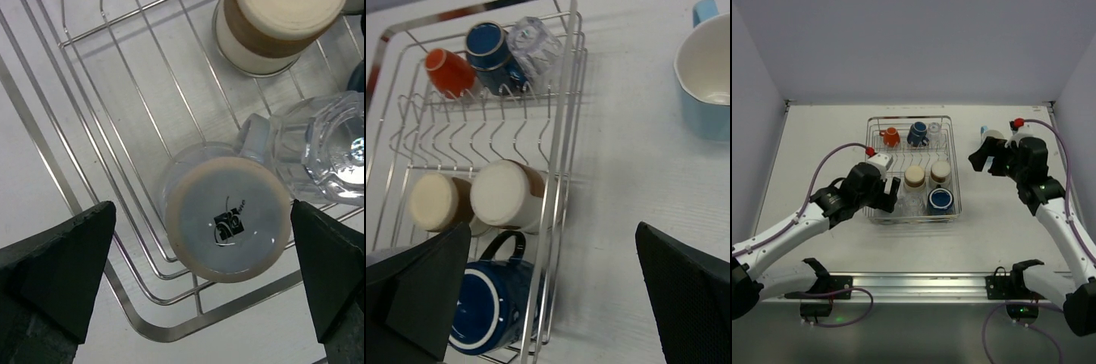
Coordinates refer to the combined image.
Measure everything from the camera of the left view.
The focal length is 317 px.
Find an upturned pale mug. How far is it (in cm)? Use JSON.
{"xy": [229, 218], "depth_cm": 16.2}
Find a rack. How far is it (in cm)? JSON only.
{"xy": [75, 97], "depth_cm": 26.8}
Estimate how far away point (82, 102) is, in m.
0.27
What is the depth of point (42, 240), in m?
0.10
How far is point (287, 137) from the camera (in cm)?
20.2
